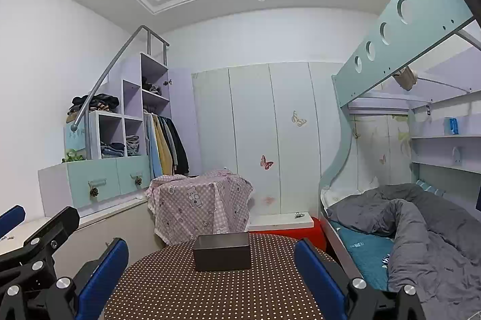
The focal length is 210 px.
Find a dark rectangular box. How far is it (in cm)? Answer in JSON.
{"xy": [216, 252], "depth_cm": 48.0}
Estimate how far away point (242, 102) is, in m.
1.810
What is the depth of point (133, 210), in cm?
117.1
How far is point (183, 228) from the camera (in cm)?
132.6
